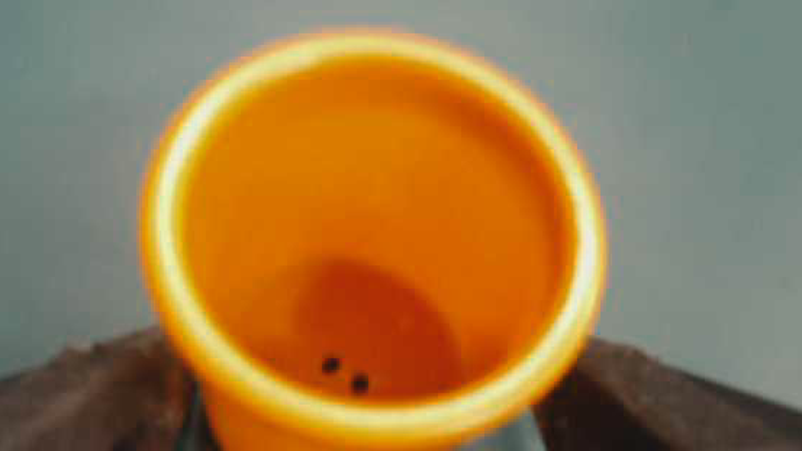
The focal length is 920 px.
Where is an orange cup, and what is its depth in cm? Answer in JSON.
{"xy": [376, 250], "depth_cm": 13.7}
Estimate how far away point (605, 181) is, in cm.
19.0
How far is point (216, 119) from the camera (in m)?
0.100
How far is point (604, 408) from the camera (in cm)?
12.1
